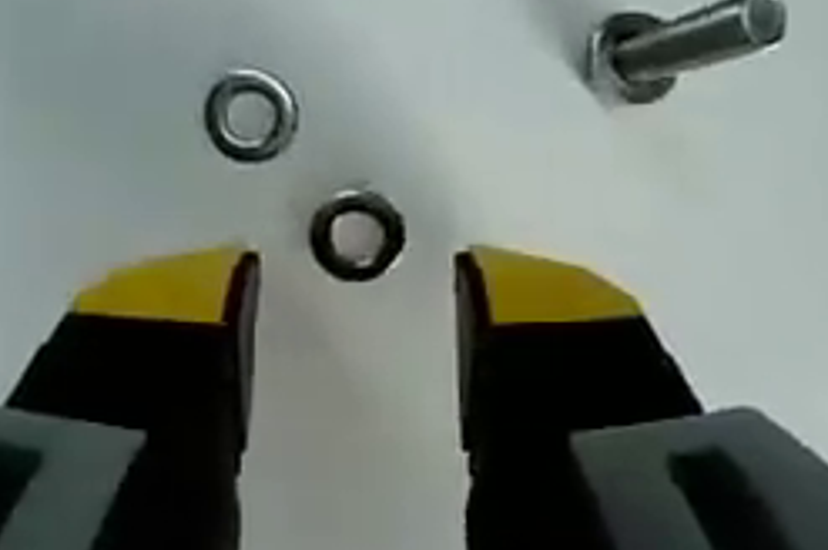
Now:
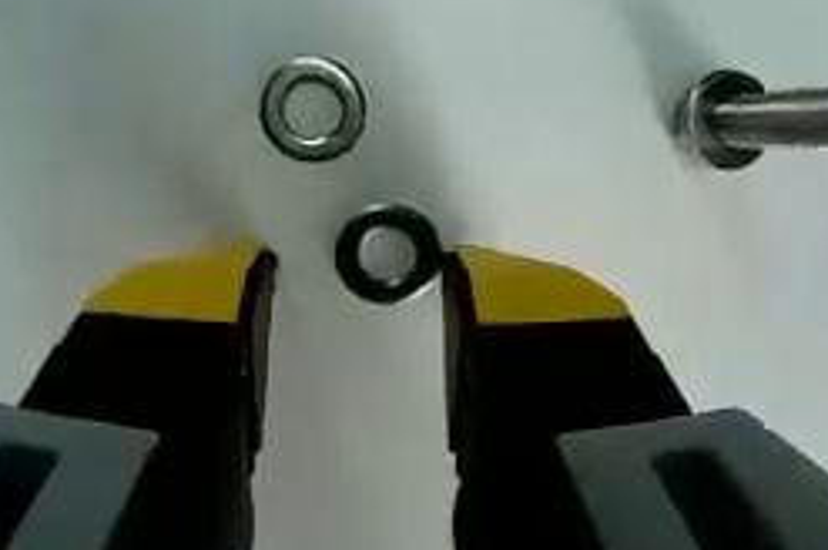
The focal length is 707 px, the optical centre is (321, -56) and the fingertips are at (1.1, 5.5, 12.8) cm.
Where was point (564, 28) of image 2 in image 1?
[466, 2]
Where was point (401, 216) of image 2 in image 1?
[365, 202]
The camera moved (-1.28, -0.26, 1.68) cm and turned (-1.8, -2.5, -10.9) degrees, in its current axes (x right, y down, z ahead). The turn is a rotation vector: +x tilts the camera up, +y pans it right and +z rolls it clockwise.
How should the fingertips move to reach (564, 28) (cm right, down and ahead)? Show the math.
In image 1: (466, 2)
Lens distortion: too large to triangulate
Depth ≈ 13.3 cm
Right of the camera ≈ 4.8 cm
Down from the camera ≈ 1.6 cm
From the fingertips = (right, down, depth) − fingertips = (4.8, 1.6, 13.3) − (1.1, 5.5, 12.8) = (3.7, -3.9, 0.5) cm
Between the fingers? no
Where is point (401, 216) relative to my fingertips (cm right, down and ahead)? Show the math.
In image 1: (365, 202)
Lens distortion: too large to triangulate
Depth ≈ 12.6 cm
Right of the camera ≈ 1.5 cm
Down from the camera ≈ 5.1 cm
From the fingertips = (right, down, depth) − fingertips = (1.5, 5.1, 12.6) − (1.1, 5.5, 12.8) = (0.4, -0.4, -0.2) cm
Between the fingers? yes
